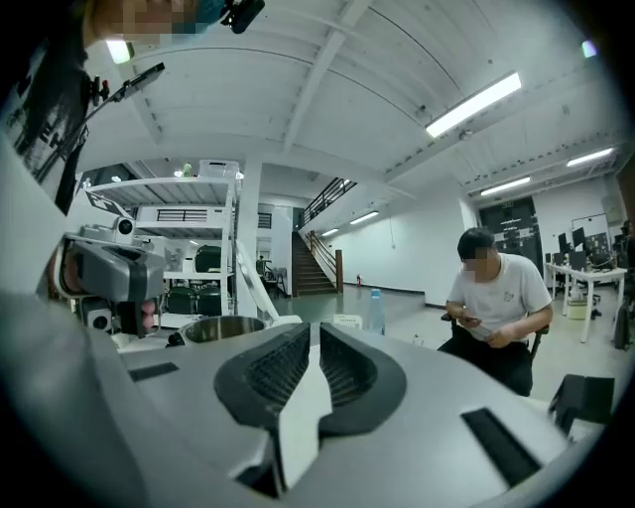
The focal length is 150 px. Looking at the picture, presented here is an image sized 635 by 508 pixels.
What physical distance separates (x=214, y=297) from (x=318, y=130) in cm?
237.6

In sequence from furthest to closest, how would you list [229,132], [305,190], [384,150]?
[305,190] → [384,150] → [229,132]

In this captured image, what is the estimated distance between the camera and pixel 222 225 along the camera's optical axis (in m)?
1.16

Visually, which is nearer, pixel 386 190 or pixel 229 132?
pixel 229 132

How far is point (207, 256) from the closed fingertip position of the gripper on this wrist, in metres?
1.50

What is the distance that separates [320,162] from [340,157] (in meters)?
0.42

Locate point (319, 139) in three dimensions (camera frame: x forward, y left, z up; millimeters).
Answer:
(1927, -47, 1652)

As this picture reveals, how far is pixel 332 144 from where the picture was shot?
6.651ft

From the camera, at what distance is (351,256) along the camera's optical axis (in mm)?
5749

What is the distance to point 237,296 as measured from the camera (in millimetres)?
1490

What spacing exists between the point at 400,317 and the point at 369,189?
9.233ft

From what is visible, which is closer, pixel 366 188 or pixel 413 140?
pixel 413 140

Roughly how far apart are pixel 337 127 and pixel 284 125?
724 mm

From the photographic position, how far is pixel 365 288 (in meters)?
4.77

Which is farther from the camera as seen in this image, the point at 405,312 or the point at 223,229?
the point at 405,312

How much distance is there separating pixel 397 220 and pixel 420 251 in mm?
1102

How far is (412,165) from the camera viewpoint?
2.14 m

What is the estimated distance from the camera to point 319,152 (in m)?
2.21

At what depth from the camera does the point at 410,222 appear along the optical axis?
11.533ft

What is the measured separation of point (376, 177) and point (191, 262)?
10.283 ft

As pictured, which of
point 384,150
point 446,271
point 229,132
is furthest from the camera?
point 446,271

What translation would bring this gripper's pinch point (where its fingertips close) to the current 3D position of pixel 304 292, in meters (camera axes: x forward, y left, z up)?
(3.827, 0.336, -1.069)

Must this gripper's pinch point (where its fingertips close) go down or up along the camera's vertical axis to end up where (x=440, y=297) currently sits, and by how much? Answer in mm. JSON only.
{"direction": "down", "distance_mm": 1000}

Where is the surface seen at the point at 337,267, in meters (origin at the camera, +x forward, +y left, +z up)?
(4.384, -0.621, -0.500)

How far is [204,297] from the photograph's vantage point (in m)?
1.15

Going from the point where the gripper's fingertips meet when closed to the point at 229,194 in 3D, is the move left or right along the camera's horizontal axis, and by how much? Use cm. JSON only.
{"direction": "left", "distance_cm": 76.0}

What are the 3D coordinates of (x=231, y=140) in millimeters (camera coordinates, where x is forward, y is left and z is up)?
(1678, 1212, 1570)
